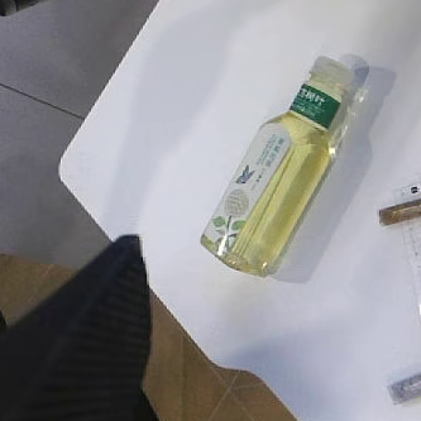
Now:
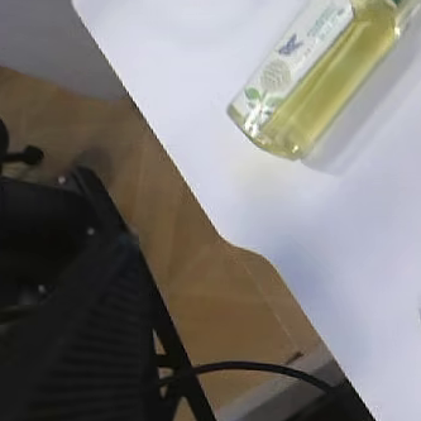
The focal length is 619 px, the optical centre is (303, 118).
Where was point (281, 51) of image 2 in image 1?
[238, 181]
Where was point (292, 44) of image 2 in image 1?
[246, 174]
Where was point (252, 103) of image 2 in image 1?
[220, 229]
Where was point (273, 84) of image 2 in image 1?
[235, 209]
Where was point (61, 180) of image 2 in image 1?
hidden
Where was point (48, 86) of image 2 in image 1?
[41, 266]
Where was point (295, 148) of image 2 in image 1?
[264, 264]
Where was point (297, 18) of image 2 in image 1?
[248, 152]
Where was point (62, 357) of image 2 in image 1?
on the gripper
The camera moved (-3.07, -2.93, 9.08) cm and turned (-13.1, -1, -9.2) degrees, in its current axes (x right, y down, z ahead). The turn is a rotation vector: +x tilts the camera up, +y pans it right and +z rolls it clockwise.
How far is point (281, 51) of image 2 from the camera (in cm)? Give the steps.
Same point in image 1: (238, 181)
Lens distortion: small
Corrected for the turn = (238, 181) rotated by (13.1, 1, 9.2) degrees = (251, 29)
Shift in x = 251 - 281 = -30 px
Pixels from centre = 251 - 303 = -52 px
Depth = (focal length · move right - pixels from centre · move ahead) / shift = (619 · (-3.07) - (-52) · 9.08) / (-30) = (-1900.33 - (-472.16)) / (-30) = -1428.17 / (-30) = 47.6 cm
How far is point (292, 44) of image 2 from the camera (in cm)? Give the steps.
Same point in image 1: (246, 174)
Lens distortion: small
Corrected for the turn = (246, 174) rotated by (13.1, 1, 9.2) degrees = (260, 23)
Shift in x = 260 - 292 = -32 px
Pixels from centre = 260 - 303 = -43 px
Depth = (focal length · move right - pixels from centre · move ahead) / shift = (619 · (-3.07) - (-43) · 9.08) / (-32) = (-1900.33 - (-390.44)) / (-32) = -1509.89 / (-32) = 47.2 cm
